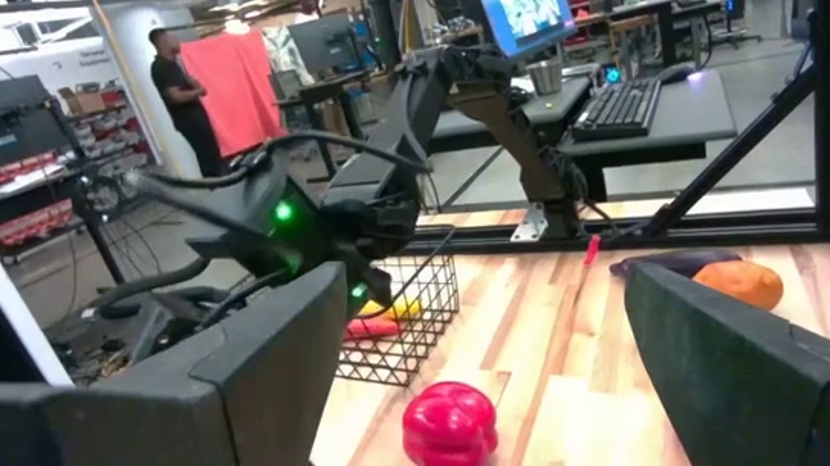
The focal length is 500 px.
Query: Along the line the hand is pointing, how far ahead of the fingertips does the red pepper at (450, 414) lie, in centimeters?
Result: 25.1 centimeters
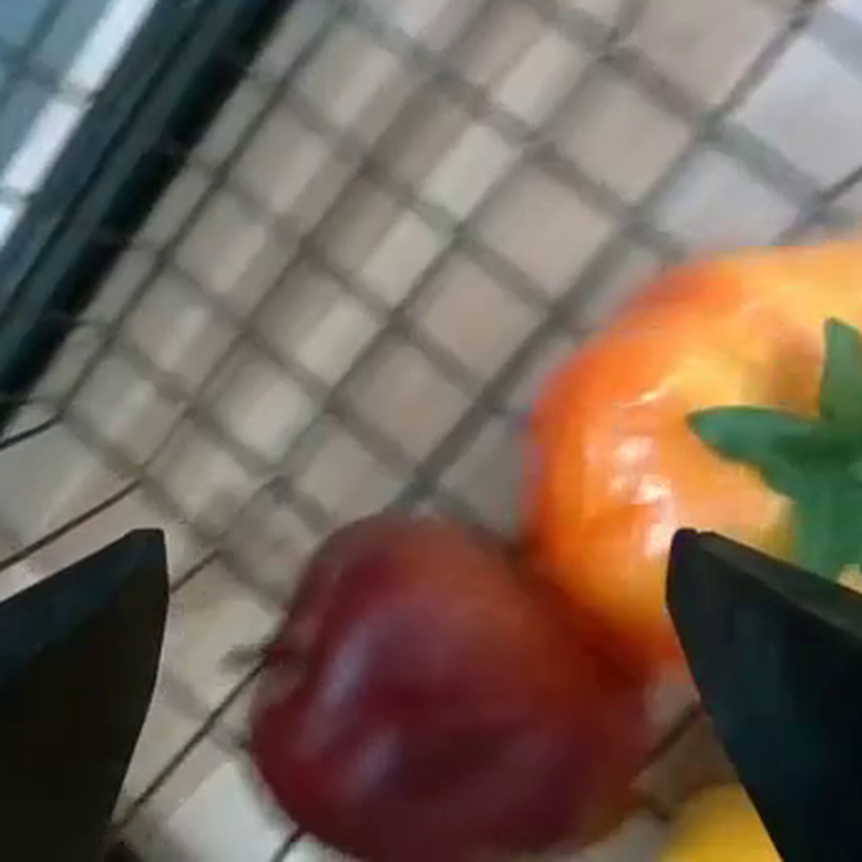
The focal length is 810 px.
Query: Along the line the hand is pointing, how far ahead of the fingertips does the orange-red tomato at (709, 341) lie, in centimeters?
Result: 2.9 centimeters
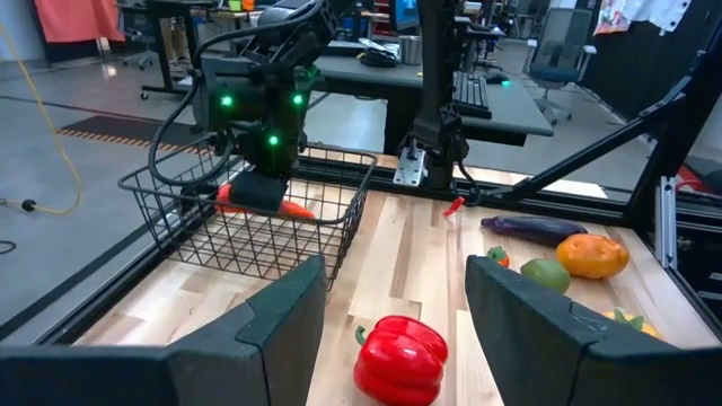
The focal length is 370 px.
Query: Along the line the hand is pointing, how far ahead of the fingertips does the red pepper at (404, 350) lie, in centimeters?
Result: 16.6 centimeters
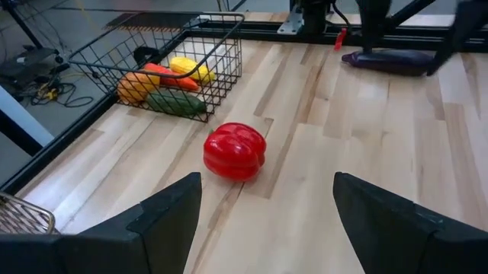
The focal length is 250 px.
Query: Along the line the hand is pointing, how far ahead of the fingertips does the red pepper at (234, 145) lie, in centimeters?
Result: 20.6 centimeters
